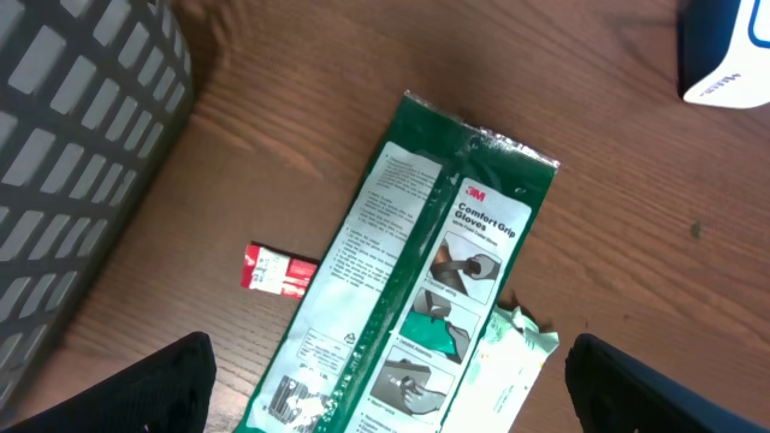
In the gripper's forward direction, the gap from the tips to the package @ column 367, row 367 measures 5.3 inches.
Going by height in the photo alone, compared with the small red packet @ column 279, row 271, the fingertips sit lower.
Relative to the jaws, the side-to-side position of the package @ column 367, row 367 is 0.6 inches left.
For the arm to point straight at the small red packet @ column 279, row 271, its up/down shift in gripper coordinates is 4.0 inches down.
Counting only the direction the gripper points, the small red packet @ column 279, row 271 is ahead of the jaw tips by 7.4 inches.
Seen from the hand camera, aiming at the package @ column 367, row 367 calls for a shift down.
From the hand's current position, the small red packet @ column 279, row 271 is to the left.
